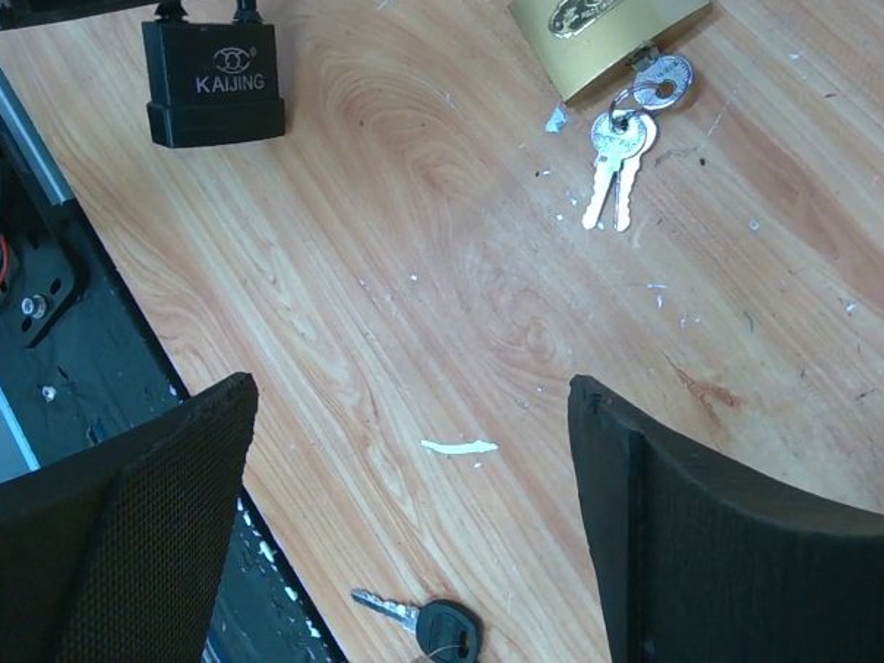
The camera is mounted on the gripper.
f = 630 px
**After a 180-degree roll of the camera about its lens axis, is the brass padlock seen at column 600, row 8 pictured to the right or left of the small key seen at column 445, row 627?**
left

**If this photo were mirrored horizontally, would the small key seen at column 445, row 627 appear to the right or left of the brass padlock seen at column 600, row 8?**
right

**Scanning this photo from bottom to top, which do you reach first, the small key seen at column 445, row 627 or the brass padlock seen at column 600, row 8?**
the small key

